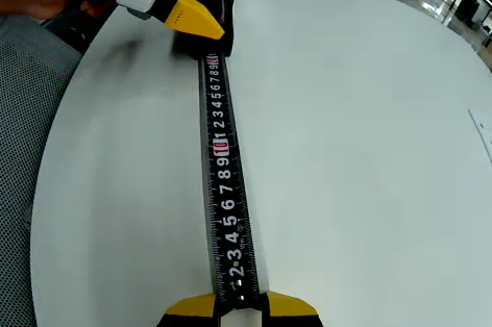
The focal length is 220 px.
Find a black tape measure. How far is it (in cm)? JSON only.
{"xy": [229, 226], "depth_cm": 11.5}
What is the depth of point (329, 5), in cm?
22.9
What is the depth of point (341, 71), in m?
0.178
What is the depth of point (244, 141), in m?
0.154
